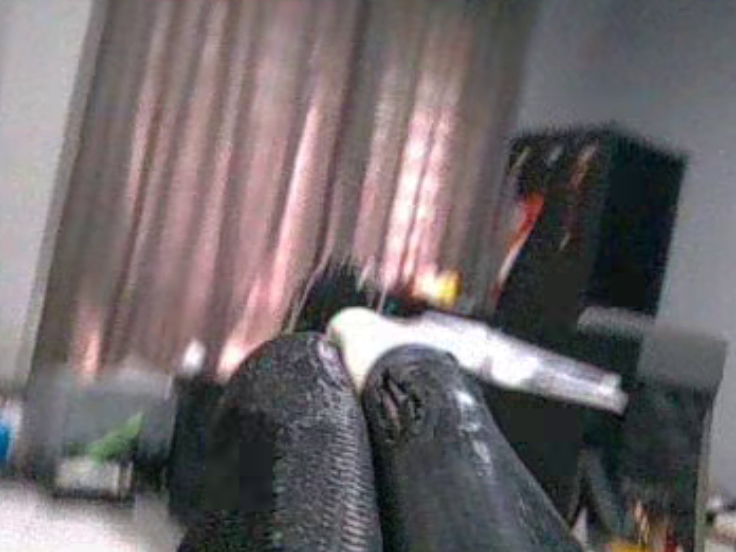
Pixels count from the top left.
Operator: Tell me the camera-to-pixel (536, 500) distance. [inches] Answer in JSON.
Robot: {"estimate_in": 2.9}
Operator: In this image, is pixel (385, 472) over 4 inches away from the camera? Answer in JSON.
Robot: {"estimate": false}
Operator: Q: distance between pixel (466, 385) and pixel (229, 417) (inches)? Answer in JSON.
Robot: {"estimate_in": 1.0}
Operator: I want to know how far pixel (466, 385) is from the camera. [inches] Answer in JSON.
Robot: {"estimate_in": 3.4}
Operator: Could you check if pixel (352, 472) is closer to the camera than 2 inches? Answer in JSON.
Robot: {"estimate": false}
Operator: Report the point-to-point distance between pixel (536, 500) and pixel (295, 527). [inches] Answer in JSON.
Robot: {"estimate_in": 0.9}
